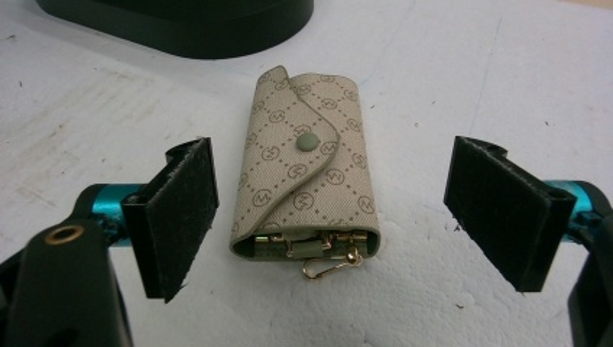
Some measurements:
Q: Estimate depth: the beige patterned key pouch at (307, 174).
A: It's 0.130 m away.
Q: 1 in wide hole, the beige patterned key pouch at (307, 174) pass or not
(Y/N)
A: N
